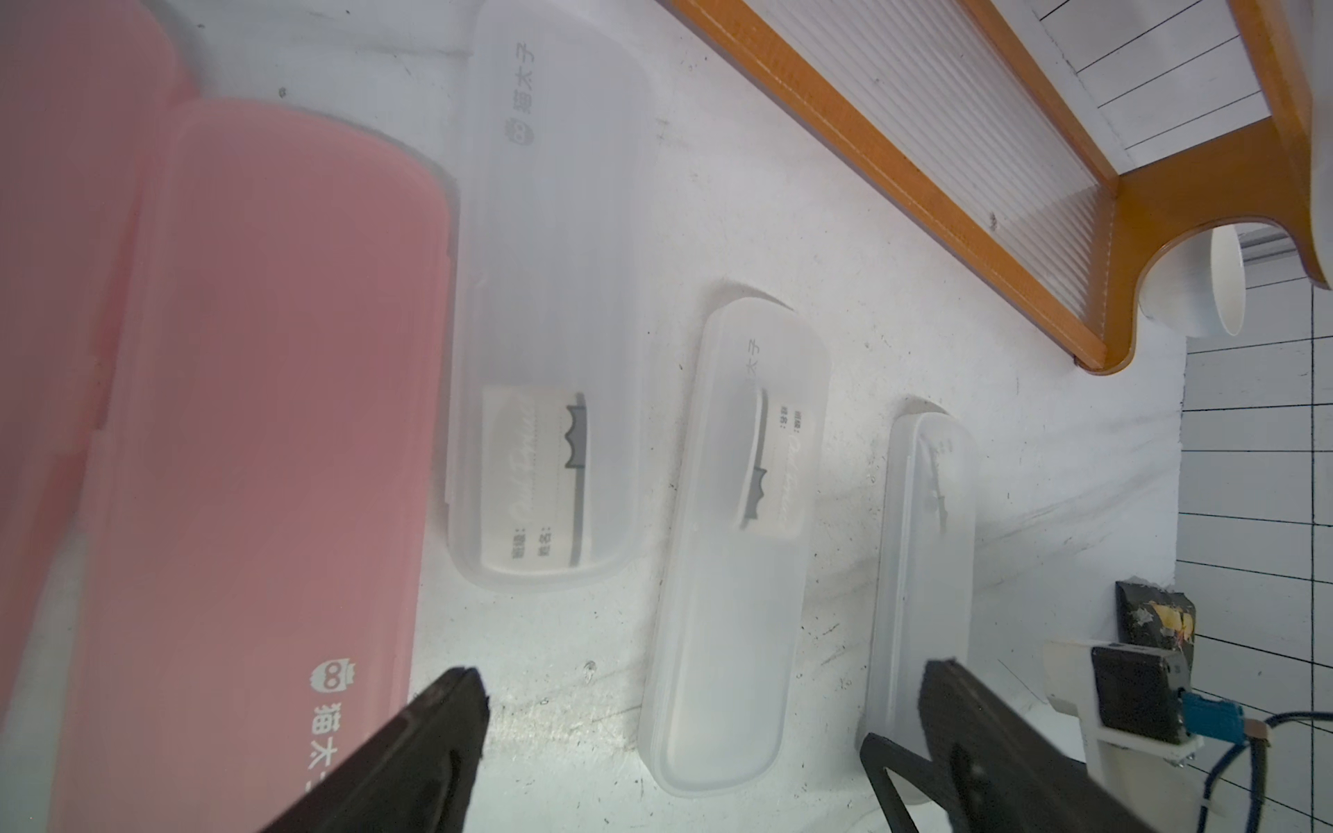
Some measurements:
Of the labelled frosted case located at 729,617 and the label, the more compact one in real life is the label.
Along the image's vertical axis, the labelled frosted case located at 729,617 is displaced from the pink pencil case located at 261,464 in this direction: down.
The pink pencil case located at 261,464 lies, in relation to the labelled frosted case located at 729,617, on the left side of it in the image.
from the camera's view, the pink pencil case located at 261,464 is, relative to the label, on the left.
the labelled frosted case located at 729,617 is the destination; in depth from the camera, the pink pencil case located at 261,464 goes farther
Toward the label, the labelled frosted case located at 729,617 must move in the image in this vertical direction: up.
